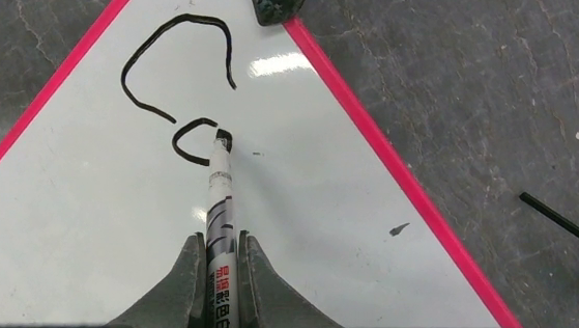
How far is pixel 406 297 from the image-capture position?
0.184 metres

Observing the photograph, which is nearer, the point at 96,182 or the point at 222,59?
the point at 222,59

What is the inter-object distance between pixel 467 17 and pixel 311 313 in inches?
17.43

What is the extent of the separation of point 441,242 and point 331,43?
278mm

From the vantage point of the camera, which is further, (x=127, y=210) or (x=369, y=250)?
(x=127, y=210)

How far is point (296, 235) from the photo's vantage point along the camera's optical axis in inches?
7.53

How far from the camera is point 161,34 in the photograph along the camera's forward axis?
18.6cm

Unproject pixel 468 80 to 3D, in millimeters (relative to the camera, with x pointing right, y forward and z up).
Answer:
(164, 447, 76)

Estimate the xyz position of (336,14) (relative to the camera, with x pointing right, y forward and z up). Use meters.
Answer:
(0.040, 0.423, 0.134)

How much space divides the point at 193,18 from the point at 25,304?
0.647 ft

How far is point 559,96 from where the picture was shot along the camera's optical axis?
47.0 centimetres

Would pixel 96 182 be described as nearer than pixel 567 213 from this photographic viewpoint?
Yes

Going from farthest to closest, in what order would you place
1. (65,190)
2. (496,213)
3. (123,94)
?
(496,213), (65,190), (123,94)

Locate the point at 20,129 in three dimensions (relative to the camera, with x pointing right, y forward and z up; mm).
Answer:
(-140, 218, 19)

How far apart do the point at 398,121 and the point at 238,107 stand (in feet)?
0.861

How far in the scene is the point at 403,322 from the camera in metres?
0.186

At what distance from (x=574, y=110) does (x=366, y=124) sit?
1.271 ft

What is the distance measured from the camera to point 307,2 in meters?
0.417

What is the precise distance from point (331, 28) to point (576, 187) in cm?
27.5

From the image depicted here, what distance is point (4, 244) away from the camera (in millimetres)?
238

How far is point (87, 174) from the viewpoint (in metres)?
0.212

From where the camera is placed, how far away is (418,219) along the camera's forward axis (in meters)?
0.176

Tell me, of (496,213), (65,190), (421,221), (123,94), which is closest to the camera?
(421,221)
